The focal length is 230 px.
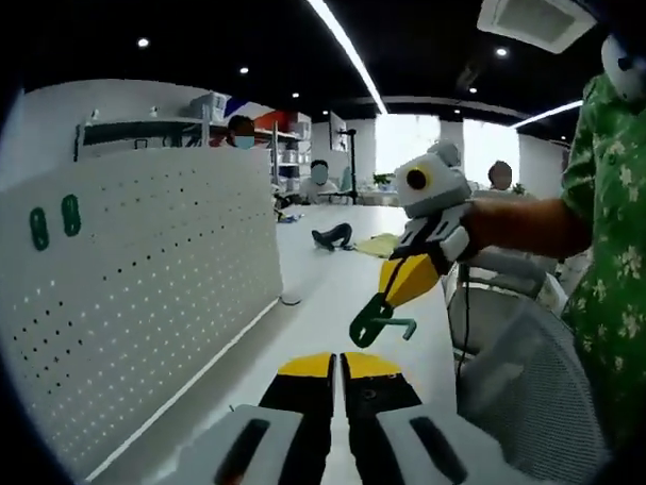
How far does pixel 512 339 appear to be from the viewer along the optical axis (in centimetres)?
20.5

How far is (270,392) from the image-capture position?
0.066 m

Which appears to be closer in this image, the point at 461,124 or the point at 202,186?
the point at 202,186

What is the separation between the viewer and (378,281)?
0.639m

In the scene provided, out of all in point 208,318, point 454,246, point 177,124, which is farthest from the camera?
point 177,124

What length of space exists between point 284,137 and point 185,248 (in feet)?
13.580

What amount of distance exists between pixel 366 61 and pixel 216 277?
12.734 ft

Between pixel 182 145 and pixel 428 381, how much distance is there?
3.302 metres

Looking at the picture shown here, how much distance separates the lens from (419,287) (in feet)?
0.521

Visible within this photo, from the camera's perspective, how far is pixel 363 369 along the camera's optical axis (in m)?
0.083

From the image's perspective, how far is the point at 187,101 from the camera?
89.50 inches

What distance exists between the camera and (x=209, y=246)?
35.0 centimetres

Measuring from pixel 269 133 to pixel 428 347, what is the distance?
145.88 inches

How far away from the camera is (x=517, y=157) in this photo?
146.68 inches

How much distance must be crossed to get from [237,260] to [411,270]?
0.353m

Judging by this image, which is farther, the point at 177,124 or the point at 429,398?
the point at 177,124

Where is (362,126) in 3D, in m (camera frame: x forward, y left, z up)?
(5.358, -1.013, 3.105)

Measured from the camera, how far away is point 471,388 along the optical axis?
0.236 metres

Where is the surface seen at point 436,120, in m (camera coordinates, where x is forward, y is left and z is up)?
(4.478, -2.782, 3.057)

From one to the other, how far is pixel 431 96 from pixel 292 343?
5.135m

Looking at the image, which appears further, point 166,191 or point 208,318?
point 208,318

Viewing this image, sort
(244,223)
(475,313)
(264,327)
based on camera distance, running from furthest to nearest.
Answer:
(475,313) > (264,327) > (244,223)

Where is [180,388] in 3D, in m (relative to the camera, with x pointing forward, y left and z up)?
(0.265, 0.248, -0.246)
